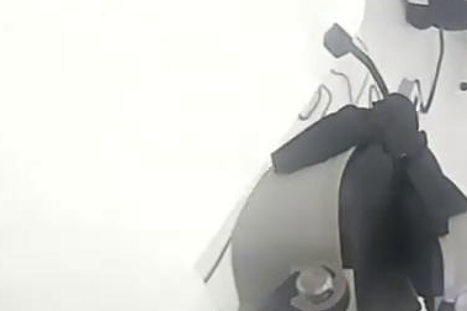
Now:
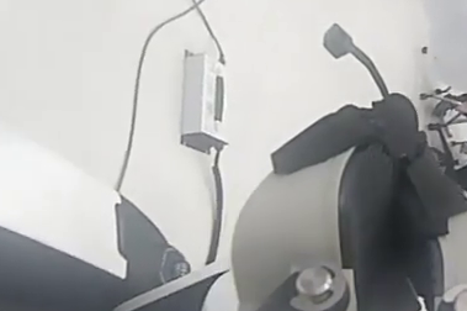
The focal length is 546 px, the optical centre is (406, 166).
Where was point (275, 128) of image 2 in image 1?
hidden
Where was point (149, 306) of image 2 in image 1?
out of view
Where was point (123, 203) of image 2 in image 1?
out of view
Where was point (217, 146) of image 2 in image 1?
hidden
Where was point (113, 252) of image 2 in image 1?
out of view
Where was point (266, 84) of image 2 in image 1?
hidden
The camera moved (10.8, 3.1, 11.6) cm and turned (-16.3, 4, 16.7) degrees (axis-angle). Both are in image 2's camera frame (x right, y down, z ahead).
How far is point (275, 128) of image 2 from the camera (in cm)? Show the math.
Match in image 1: hidden, so can't triangulate
Depth ≈ 204.2 cm
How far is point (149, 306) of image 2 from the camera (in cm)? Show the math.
Match in image 1: out of view, so can't triangulate
Depth ≈ 72.1 cm
